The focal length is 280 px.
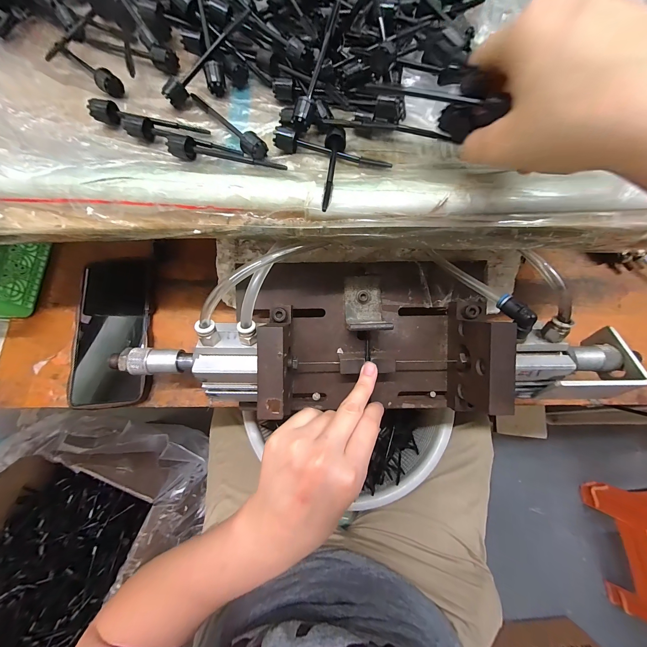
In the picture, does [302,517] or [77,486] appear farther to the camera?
[77,486]

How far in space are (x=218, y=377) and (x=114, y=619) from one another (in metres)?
0.218

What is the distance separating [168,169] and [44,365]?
0.280 m

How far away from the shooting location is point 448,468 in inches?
17.50

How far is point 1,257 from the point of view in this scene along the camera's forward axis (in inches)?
10.94

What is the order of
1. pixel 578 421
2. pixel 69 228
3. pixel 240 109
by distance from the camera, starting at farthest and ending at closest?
1. pixel 578 421
2. pixel 240 109
3. pixel 69 228

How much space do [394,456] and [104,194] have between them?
0.519 m

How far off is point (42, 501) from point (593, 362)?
948 millimetres

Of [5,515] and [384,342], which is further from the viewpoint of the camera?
[5,515]

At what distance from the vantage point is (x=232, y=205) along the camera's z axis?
187 mm

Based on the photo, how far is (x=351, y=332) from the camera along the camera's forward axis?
274 millimetres

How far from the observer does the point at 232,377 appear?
0.757 ft

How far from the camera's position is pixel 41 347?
12.22 inches

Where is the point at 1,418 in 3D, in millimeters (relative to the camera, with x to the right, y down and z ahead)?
(-1092, 323, 935)

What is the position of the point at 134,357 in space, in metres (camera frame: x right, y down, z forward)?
(-0.162, 0.030, 0.236)

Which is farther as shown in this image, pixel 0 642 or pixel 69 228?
pixel 0 642

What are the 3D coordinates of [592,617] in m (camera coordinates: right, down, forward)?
(0.821, 0.896, 0.842)

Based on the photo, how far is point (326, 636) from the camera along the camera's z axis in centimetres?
20.6

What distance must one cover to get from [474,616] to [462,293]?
39.4 centimetres

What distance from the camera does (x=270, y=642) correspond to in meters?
0.208

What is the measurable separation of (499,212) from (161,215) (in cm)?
23.2

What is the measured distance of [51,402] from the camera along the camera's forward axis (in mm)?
299

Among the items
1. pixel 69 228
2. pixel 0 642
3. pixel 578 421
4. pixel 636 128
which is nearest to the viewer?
pixel 636 128
